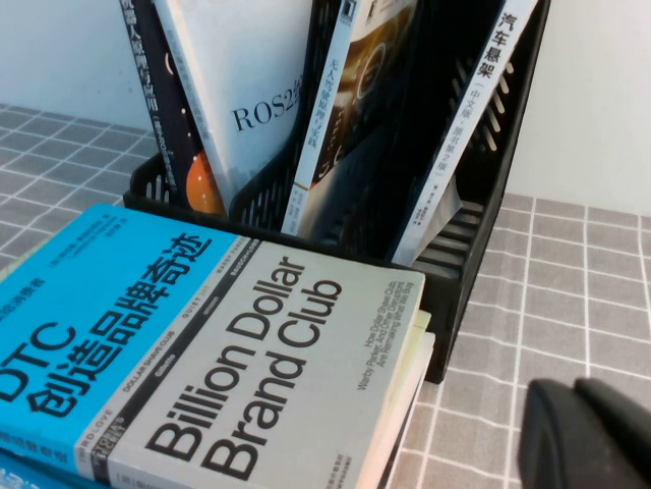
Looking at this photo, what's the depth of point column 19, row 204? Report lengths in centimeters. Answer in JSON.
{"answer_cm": 57.4}

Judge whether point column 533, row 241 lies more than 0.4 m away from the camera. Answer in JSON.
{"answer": true}

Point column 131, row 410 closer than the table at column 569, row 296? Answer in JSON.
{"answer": true}

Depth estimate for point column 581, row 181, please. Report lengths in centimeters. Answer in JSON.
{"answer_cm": 59.4}

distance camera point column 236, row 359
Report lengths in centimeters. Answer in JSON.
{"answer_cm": 31.7}

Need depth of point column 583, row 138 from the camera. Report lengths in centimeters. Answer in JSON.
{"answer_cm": 56.8}

